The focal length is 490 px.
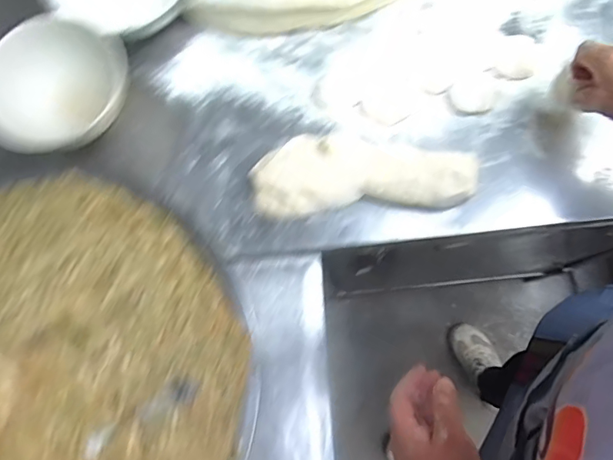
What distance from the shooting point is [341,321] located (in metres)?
1.284

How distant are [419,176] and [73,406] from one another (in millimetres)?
402

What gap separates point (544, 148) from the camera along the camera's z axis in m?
0.587

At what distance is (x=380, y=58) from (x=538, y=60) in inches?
7.89

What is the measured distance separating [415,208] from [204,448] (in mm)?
347

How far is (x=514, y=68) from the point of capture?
60.4cm

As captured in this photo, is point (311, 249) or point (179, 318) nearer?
point (179, 318)

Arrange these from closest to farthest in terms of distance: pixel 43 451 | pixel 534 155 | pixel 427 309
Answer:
pixel 43 451 → pixel 534 155 → pixel 427 309

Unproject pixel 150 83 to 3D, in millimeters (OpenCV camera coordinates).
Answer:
(-195, -185, 645)

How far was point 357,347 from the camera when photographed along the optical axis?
1.308m

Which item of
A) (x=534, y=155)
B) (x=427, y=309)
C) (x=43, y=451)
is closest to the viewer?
(x=43, y=451)

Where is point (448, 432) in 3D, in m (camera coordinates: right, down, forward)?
(0.107, 0.153, 0.352)

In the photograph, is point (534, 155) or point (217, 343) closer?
point (217, 343)

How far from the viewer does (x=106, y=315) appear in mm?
428

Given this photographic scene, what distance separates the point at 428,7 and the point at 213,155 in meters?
0.340

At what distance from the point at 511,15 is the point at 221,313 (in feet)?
1.733

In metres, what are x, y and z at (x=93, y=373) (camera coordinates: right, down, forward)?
(-0.170, 0.116, 0.404)

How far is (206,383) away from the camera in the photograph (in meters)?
0.428

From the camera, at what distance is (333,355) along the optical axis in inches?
51.28

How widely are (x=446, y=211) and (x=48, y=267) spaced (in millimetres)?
419

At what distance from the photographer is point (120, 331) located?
1.396 feet

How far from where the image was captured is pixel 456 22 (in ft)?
2.086

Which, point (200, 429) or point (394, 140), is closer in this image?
point (200, 429)
